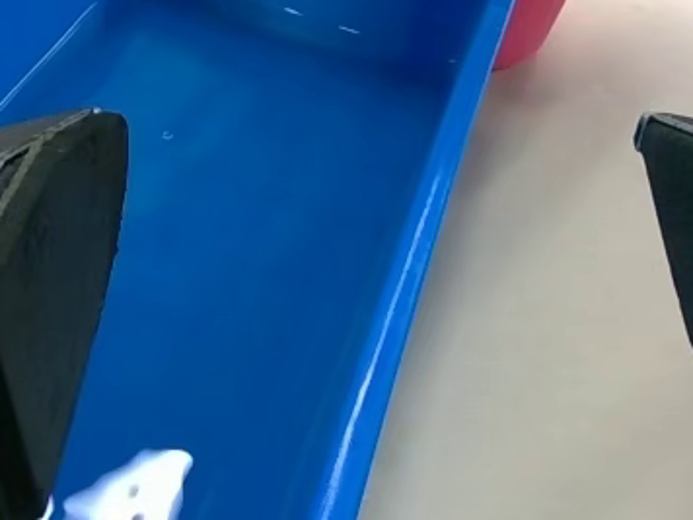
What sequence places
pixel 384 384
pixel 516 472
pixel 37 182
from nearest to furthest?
1. pixel 37 182
2. pixel 384 384
3. pixel 516 472

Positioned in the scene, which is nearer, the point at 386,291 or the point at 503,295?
the point at 386,291

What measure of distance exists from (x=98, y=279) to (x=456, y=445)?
17.4 centimetres

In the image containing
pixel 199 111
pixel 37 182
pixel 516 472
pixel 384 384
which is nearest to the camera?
pixel 37 182

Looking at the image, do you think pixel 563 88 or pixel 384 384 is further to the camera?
pixel 563 88

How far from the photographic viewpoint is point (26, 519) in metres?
0.07

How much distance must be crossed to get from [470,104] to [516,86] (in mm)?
143

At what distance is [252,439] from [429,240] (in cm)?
8.1

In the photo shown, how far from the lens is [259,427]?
228 mm

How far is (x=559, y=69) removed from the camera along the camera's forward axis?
15.05 inches

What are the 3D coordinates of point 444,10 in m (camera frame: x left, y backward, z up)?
(-0.041, -0.315, 0.105)

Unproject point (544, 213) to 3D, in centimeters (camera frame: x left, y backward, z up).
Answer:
(-8.0, -31.4, 1.9)

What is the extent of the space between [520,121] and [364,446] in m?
0.24

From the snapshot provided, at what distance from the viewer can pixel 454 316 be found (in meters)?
0.27

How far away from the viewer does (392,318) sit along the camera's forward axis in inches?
6.65

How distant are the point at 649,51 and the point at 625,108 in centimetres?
5.8

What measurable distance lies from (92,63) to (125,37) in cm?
2.3

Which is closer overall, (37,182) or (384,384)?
(37,182)

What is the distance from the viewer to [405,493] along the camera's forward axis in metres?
0.22

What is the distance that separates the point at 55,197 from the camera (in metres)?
0.07

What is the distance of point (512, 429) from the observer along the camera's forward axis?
244 mm

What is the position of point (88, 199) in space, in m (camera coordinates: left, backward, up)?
(0.027, -0.079, 0.006)

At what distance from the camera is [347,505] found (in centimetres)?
13.5
